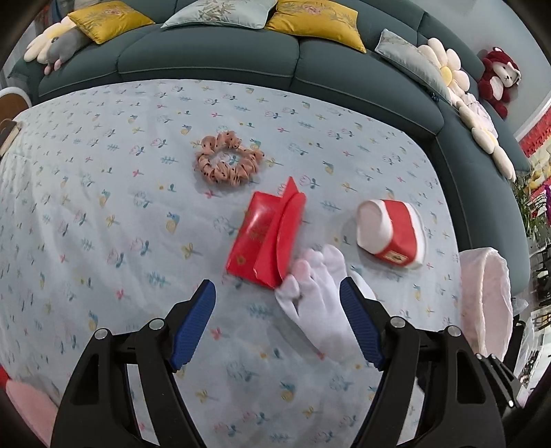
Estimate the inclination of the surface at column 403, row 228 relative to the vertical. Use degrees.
81 deg
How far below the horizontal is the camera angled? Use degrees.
63 deg
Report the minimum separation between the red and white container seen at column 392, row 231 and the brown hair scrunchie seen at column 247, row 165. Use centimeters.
11.4 centimeters
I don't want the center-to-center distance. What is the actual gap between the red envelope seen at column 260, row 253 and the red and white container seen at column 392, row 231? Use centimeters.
6.3 centimeters
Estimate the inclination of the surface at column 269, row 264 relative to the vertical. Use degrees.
55 deg
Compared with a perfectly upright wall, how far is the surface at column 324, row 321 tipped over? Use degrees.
69 deg
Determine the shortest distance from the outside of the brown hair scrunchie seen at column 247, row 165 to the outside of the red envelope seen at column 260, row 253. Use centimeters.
2.5 centimeters
